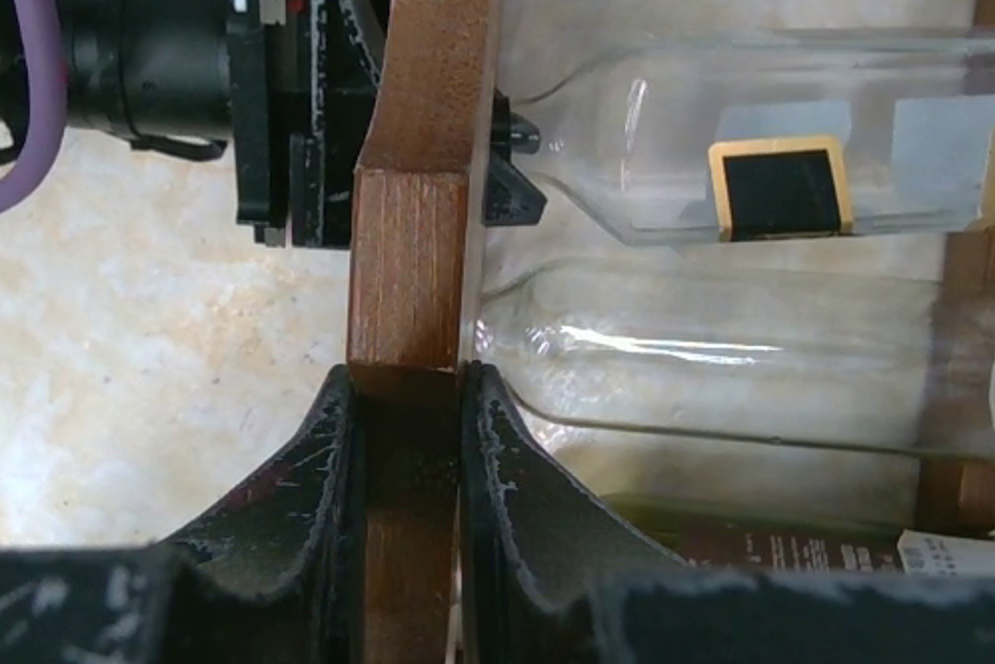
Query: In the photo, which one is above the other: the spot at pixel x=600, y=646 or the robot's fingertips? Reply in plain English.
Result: The robot's fingertips appear above the spot at pixel x=600, y=646 in the photo.
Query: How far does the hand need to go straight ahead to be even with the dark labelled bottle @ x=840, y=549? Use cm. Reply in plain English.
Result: Ignoring sideways offset, the dark labelled bottle @ x=840, y=549 is ahead of the fingertips along the gripper's axis by 4.5 cm.
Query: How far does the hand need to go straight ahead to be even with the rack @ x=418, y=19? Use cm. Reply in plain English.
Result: Ignoring sideways offset, the rack @ x=418, y=19 is ahead of the fingertips along the gripper's axis by 3.1 cm.
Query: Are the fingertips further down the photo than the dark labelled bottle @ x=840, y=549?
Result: No.
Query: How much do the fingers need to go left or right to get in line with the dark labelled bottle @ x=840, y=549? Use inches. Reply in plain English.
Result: In the left-right direction, the dark labelled bottle @ x=840, y=549 is displaced from the claw by 6.0 in right.
